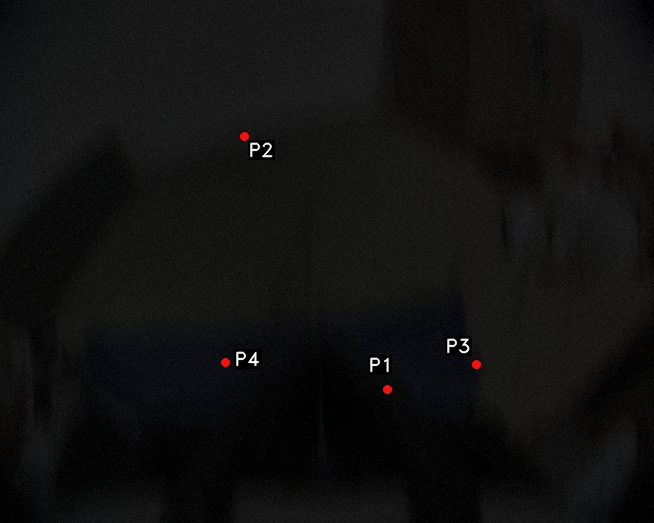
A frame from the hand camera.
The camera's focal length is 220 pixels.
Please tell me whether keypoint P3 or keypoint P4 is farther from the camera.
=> keypoint P4
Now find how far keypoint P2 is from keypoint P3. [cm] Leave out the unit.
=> 111.1
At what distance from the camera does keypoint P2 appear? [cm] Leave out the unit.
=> 87.7
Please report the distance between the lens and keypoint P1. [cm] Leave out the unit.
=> 6.0
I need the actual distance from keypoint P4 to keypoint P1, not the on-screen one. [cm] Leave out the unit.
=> 26.7
